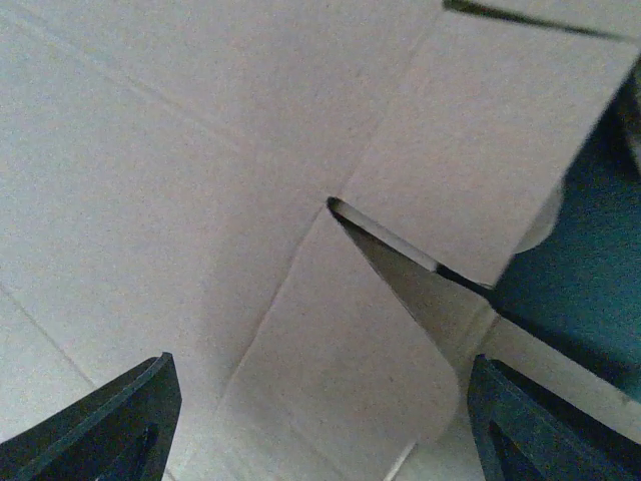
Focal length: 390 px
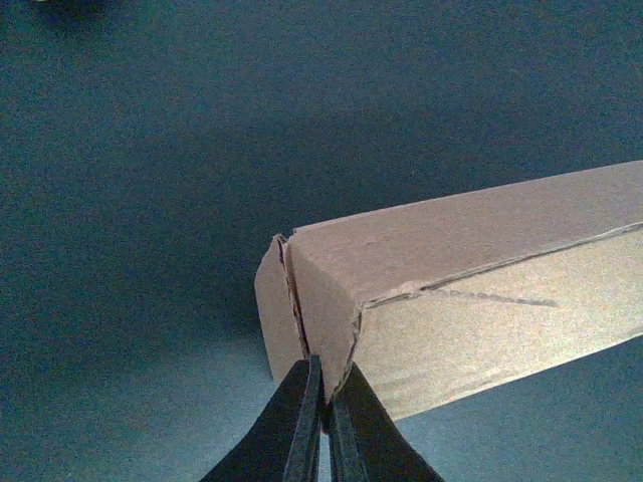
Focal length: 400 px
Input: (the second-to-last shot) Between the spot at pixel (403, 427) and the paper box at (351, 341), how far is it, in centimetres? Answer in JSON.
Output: {"result_cm": 2.2}
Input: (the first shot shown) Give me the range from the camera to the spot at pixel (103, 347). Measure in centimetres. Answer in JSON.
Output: {"result_cm": 13.0}
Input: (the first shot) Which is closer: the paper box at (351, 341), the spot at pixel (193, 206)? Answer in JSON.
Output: {"result": "paper box at (351, 341)"}
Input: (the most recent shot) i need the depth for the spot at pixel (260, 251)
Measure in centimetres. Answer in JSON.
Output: {"result_cm": 19.2}
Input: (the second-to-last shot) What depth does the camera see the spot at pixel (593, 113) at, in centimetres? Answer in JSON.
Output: {"result_cm": 7.8}
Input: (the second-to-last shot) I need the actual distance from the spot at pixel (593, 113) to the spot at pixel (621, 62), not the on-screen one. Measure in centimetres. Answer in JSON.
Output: {"result_cm": 1.0}
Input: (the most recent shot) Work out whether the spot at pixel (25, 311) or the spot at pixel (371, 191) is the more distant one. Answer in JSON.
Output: {"result": "spot at pixel (371, 191)"}
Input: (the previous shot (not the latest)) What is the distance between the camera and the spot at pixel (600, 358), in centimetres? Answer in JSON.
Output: {"result_cm": 9.5}
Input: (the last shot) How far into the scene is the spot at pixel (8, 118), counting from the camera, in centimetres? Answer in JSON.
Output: {"result_cm": 17.3}
